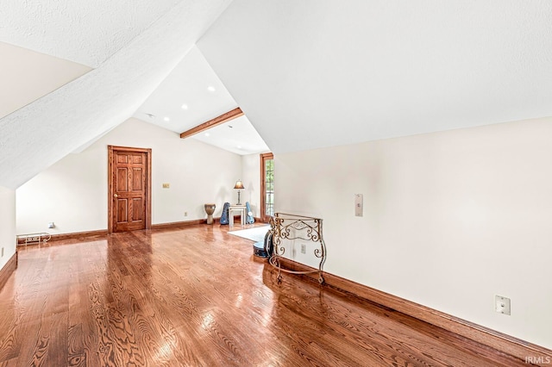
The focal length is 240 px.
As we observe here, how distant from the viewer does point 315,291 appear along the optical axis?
2.72m

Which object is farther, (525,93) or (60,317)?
(60,317)

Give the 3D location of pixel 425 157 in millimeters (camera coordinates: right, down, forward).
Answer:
(1307, -230, 2135)

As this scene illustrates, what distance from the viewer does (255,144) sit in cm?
674

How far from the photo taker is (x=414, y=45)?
159 centimetres

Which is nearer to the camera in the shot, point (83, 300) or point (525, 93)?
point (525, 93)

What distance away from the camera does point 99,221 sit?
570 centimetres

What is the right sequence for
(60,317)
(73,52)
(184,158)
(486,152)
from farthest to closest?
(184,158) > (60,317) > (486,152) > (73,52)

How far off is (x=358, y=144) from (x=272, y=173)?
4874 mm

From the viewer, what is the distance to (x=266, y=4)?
1903mm

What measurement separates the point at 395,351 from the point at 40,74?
2650 mm

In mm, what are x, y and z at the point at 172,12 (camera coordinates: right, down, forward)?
(-613, -1010, 1442)

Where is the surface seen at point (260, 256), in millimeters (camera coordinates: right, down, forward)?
(-243, 1174, 3938)

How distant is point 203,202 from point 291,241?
4560mm

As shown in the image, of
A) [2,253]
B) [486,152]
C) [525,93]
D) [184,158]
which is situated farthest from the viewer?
[184,158]

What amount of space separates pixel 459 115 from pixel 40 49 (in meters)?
2.55

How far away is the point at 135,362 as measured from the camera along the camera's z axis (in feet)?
5.27

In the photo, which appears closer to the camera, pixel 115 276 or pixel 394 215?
pixel 394 215

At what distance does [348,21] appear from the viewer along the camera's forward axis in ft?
5.49

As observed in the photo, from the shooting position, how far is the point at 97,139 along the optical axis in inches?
200

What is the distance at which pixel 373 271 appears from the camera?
2.50m

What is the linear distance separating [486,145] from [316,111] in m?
1.42

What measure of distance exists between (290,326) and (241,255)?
217 centimetres
